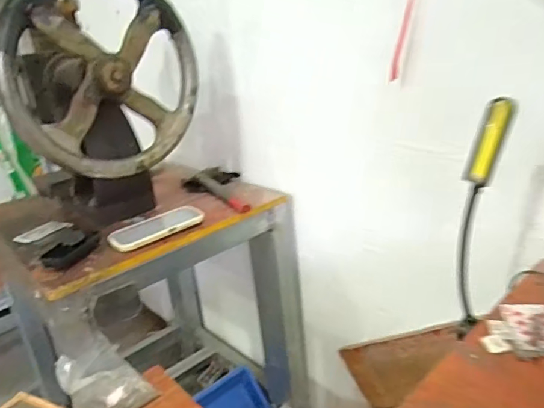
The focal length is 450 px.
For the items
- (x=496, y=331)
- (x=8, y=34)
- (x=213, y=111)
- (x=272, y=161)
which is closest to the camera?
(x=496, y=331)

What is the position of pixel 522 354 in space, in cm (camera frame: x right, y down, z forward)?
(25.1, 15.1, 45.0)

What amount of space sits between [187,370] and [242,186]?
71.4 cm

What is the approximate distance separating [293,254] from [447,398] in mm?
639

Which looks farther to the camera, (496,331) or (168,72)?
(168,72)

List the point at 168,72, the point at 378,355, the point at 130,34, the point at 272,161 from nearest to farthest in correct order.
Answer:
the point at 130,34, the point at 378,355, the point at 272,161, the point at 168,72

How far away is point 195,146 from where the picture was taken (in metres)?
1.270

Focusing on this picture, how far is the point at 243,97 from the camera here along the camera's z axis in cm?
104.0

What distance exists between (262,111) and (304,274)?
0.394 meters

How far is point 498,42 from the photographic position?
0.622 meters

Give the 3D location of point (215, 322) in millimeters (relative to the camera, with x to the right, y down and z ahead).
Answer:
(-187, 391, 1476)

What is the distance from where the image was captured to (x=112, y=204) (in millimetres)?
931

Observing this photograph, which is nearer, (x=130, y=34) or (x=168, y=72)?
(x=130, y=34)

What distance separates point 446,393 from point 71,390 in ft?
1.891

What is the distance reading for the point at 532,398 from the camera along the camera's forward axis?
1.299 ft

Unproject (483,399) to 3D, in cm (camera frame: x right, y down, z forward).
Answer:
(18.7, 17.3, 39.7)

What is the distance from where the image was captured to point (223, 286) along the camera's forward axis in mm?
1411

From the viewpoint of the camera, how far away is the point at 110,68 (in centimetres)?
78.4

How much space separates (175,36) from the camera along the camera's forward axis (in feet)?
2.907

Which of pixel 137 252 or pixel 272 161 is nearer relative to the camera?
pixel 137 252

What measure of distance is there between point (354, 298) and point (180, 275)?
0.696m

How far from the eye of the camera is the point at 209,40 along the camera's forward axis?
1.057 meters

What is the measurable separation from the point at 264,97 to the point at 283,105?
0.066 m
